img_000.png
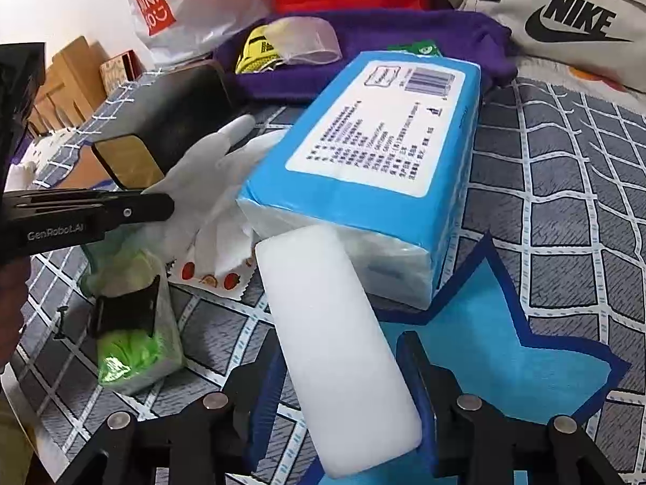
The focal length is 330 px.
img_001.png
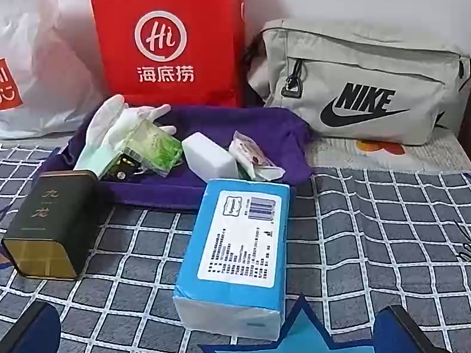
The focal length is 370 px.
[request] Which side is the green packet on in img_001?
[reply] left
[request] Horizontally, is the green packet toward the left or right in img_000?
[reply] right
